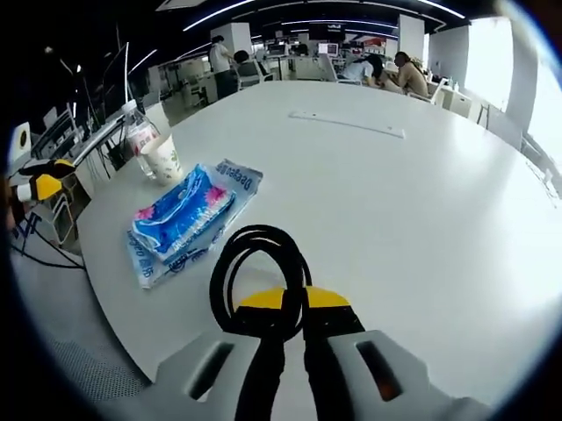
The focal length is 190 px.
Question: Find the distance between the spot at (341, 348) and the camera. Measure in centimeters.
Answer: I'd estimate 4.6 centimeters.

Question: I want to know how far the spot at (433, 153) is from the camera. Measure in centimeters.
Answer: Estimated at 30.3 centimeters.

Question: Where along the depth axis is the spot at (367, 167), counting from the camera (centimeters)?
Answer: The depth is 27.5 centimeters.

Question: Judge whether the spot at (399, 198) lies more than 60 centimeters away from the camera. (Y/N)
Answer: N

